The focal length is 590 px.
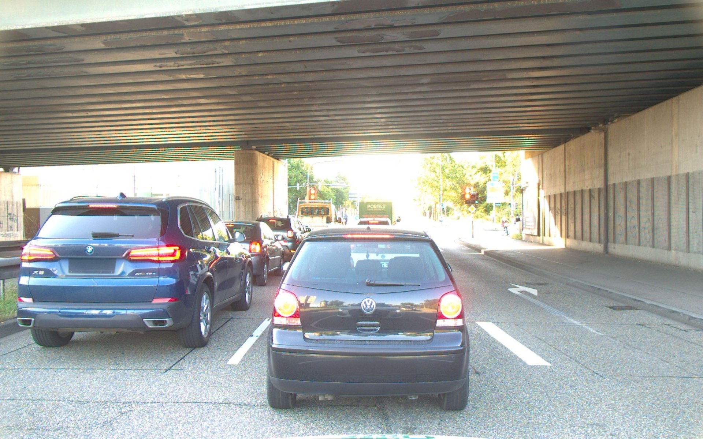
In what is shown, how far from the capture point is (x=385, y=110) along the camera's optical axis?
67.9ft

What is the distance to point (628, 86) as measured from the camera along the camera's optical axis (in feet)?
56.5

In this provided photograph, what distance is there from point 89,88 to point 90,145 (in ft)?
46.3

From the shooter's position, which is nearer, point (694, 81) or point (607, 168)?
point (694, 81)

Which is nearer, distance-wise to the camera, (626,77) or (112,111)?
(626,77)

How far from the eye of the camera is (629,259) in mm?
18415

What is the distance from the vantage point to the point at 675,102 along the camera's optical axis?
16.5 metres

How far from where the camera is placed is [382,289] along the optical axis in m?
4.33

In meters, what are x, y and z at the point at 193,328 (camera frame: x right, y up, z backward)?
(-1.87, -1.22, -6.74)

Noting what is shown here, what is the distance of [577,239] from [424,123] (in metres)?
8.18

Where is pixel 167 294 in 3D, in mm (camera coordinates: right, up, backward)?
(-2019, -794, -6277)

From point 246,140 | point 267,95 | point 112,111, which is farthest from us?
point 246,140

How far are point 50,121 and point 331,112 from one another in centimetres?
1051

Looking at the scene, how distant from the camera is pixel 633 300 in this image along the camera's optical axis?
11213mm

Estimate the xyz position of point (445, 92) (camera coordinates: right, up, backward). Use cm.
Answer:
(267, 355, -1785)

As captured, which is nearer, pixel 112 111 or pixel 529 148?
pixel 112 111

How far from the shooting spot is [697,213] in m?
15.2

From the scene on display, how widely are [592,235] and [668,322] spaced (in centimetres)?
1492

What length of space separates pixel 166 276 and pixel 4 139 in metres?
24.7

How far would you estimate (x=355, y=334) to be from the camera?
4.31 metres

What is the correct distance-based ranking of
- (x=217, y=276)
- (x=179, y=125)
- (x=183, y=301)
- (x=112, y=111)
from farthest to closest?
1. (x=179, y=125)
2. (x=112, y=111)
3. (x=217, y=276)
4. (x=183, y=301)

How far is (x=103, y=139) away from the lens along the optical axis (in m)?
27.4

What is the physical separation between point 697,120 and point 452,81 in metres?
6.33
